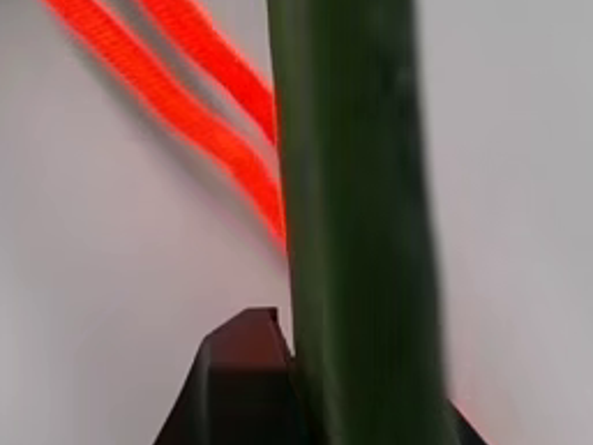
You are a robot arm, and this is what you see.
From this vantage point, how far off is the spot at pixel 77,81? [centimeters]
Its depth is about 11.3 cm.
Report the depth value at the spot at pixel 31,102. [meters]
The spot at pixel 31,102 sits about 0.112 m away.
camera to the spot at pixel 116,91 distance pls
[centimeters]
11.5 cm from the camera.
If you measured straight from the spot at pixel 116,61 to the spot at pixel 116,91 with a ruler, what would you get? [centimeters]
Close to 0.4 cm.
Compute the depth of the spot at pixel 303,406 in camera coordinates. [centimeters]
I'd say 7.4 cm.
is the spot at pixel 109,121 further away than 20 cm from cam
no
